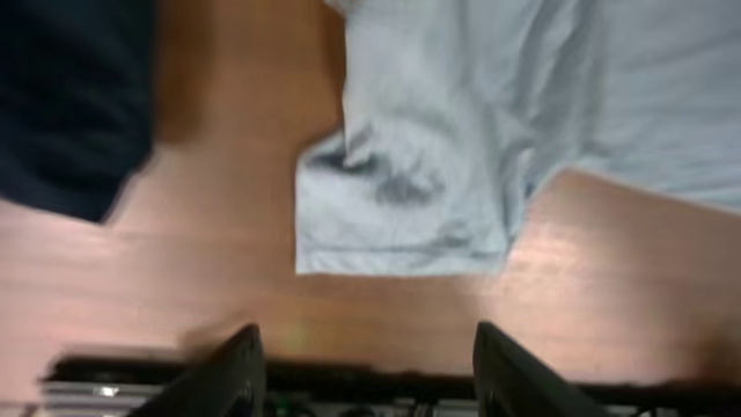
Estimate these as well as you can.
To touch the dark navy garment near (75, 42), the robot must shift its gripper 138 mm to the left, 66 mm up and 120 mm forward.
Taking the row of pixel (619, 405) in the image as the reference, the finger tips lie above it.
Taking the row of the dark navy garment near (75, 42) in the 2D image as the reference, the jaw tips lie below it.
